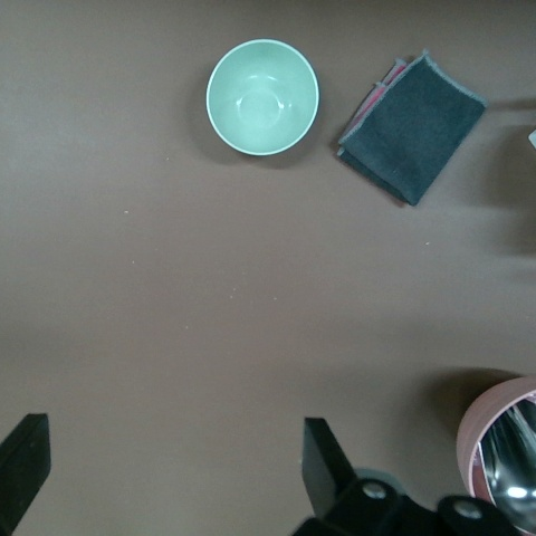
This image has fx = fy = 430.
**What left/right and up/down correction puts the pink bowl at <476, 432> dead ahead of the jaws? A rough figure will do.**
right by 0.30 m / down by 0.15 m

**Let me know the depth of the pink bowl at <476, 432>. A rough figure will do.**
about 0.46 m

